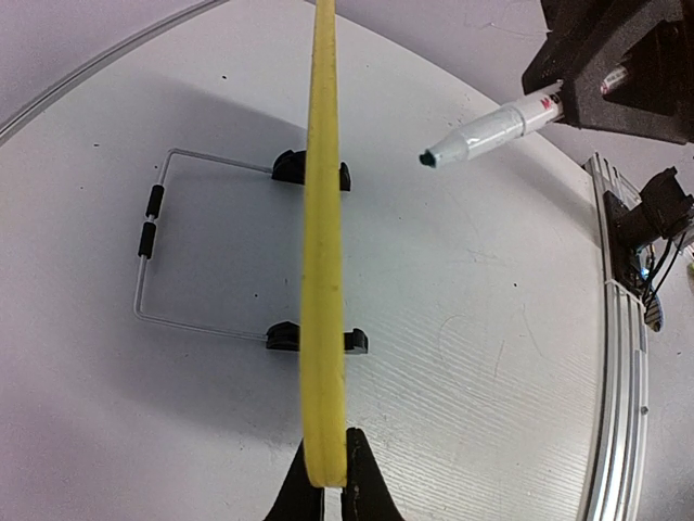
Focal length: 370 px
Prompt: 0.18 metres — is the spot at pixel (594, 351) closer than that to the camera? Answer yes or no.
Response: no

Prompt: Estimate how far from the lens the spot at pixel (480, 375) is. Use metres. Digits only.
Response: 0.30

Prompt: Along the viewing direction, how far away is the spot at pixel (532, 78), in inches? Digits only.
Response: 4

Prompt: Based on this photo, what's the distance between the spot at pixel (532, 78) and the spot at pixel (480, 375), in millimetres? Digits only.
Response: 269

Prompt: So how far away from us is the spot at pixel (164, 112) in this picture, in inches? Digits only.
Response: 13

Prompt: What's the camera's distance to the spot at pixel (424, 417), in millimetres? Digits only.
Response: 266

